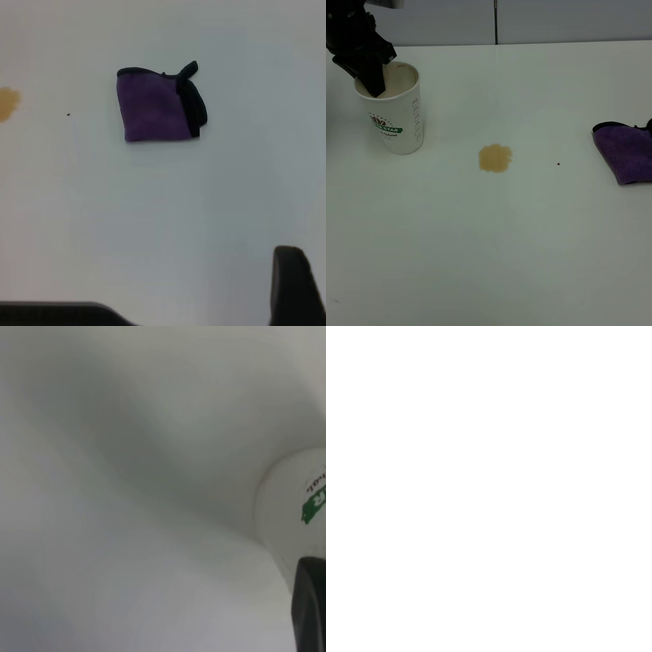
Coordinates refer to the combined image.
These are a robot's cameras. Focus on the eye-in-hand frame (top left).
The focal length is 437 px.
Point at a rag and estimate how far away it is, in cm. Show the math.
Position in the image: (153, 110)
Edge pixels: (120, 107), (201, 99)
Apparent size = sqrt((201 - 120)^2 + (107 - 99)^2) = 81 px
Actual size: about 10.8 cm
Depth = focal length * actual size / apparent size = 437 * 10.8 / 81 = 58.3 cm
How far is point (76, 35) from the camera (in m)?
0.657
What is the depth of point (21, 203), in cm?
51.5
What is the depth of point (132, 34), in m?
0.659
